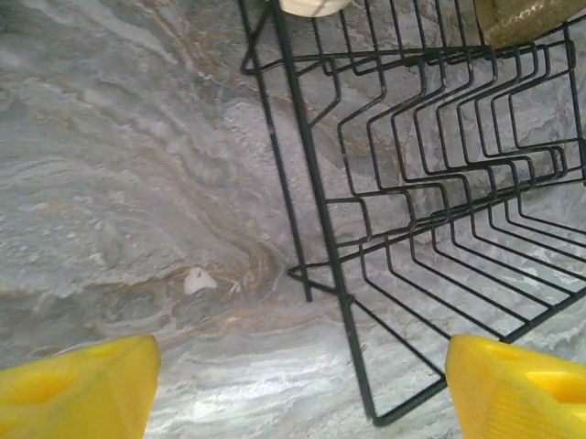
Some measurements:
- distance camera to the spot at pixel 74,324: 21.6 centimetres.
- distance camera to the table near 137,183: 23.1 centimetres.
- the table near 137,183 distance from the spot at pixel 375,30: 23.6 centimetres.
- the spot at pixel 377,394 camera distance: 31.1 centimetres.
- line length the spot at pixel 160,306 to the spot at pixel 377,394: 20.0 centimetres.
